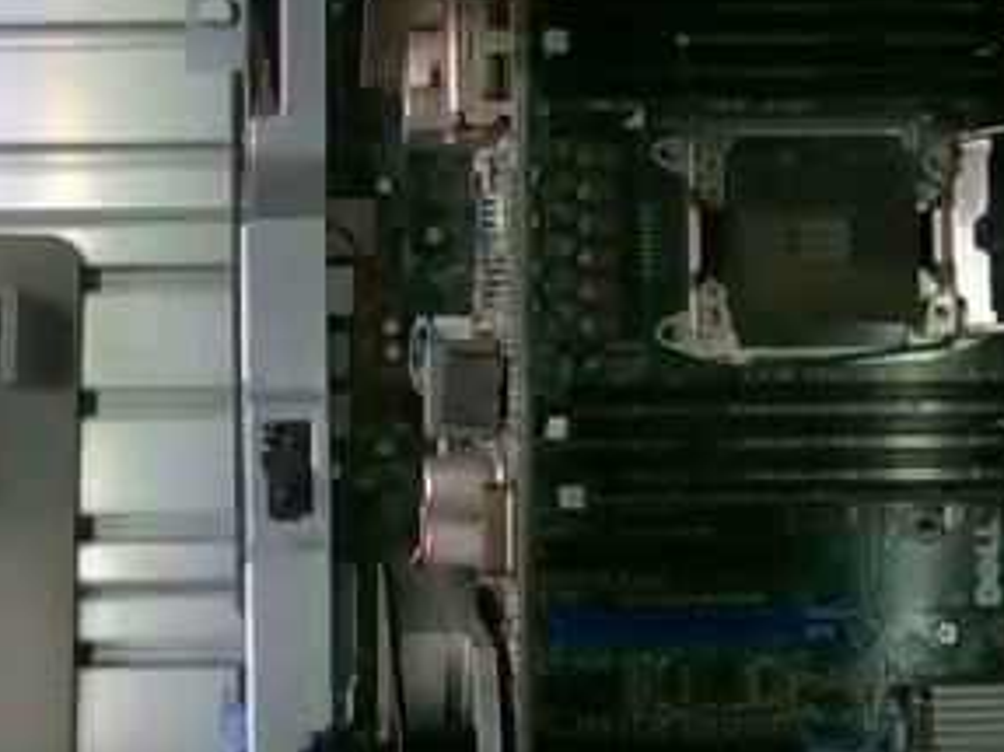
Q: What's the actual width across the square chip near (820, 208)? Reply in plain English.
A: I'd estimate 60 millimeters.
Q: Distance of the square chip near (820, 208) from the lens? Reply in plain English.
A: The camera is 424 millimeters from the square chip near (820, 208).
